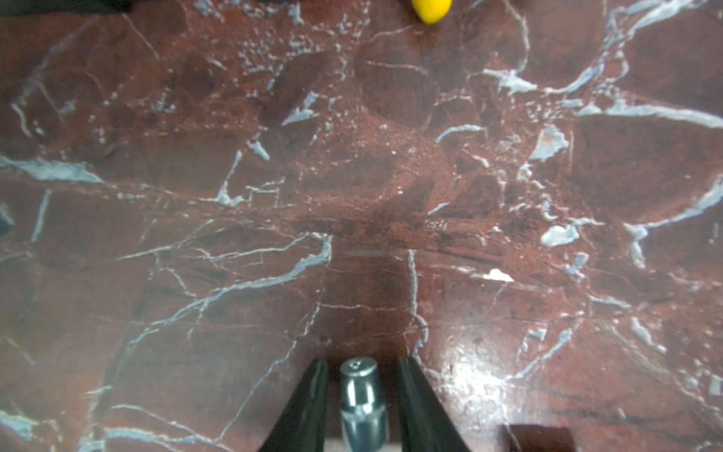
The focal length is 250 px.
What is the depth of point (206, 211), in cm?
10.1
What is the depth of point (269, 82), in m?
0.10
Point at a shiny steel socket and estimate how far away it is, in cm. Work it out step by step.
Location: (365, 419)
Opposite edges: (341, 407), (386, 402)
Size in pixels = √((386 − 341)² + (407 − 402)²) = 45 px
Physical size ≈ 1.6 cm
Distance from the camera = focal length × physical size / size in pixels = 250 × 1.6 / 45 = 8.9 cm
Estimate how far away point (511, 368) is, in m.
0.10
